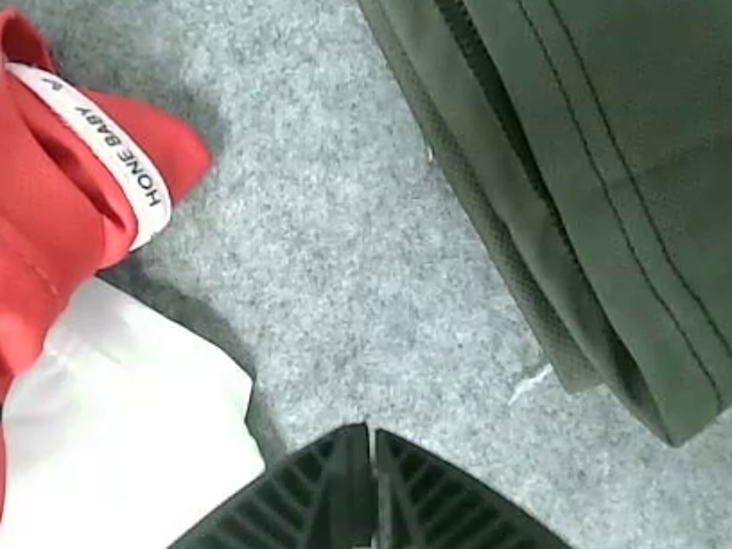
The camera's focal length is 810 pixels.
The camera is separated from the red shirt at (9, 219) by sixteen centimetres.
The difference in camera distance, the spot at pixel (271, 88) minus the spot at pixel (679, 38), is three centimetres.
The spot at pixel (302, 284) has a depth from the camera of twenty-one centimetres.
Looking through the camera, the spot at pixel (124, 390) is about twenty centimetres away.
